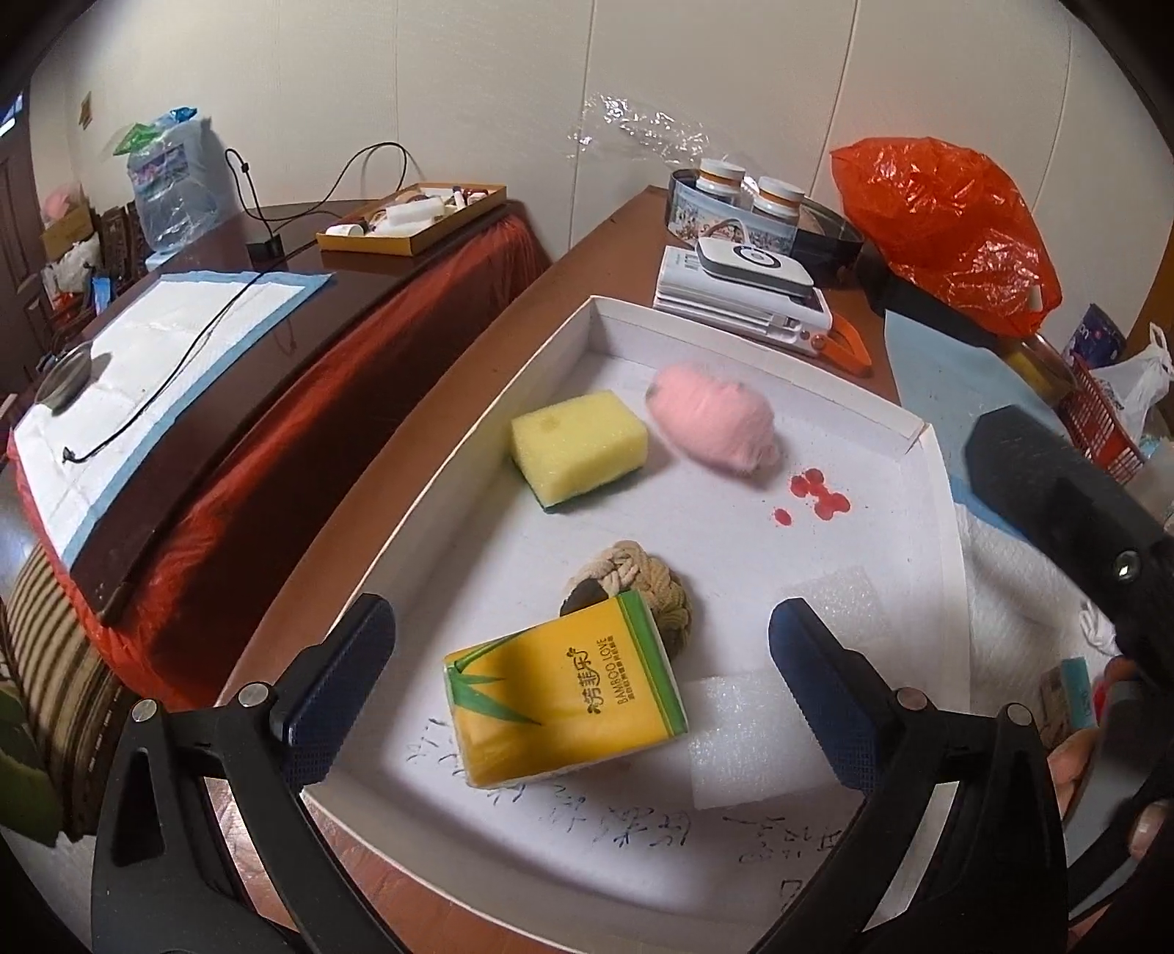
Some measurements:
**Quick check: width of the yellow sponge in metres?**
0.062 m

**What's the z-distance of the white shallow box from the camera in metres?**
0.123 m

